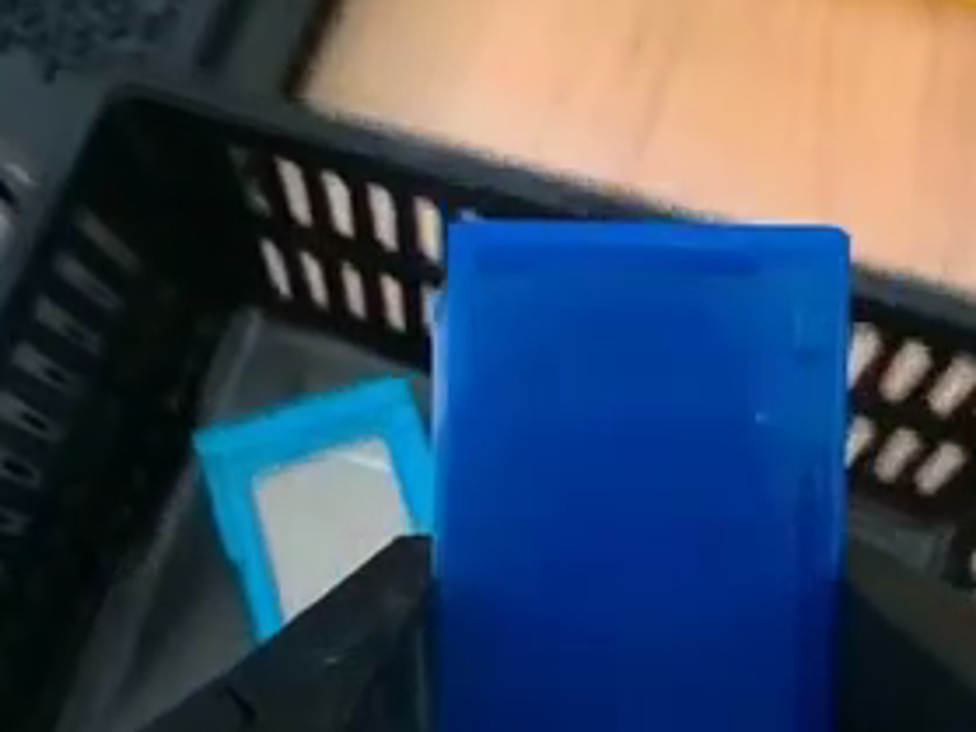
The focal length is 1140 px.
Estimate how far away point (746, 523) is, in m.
0.096
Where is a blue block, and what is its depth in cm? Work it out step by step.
Position in the image: (638, 344)
Edges: (438, 578), (833, 591)
Apparent size = √((833 - 438)² + (591 - 578)²) = 395 px
True size ≈ 3.3 cm
Depth = focal length × true size / apparent size = 1140 × 3.3 / 395 = 9.5 cm
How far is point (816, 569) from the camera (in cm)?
9.5
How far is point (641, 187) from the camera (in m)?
0.207
